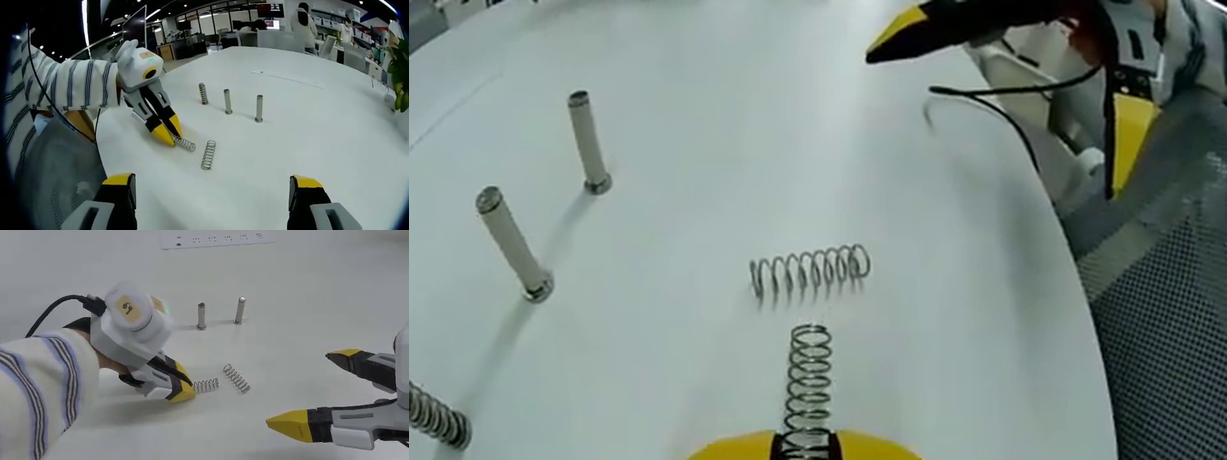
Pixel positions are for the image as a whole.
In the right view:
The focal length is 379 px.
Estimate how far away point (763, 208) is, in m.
0.20
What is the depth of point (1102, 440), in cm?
13.4
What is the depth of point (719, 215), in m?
0.19
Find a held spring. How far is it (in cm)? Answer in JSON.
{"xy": [807, 383], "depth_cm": 14.0}
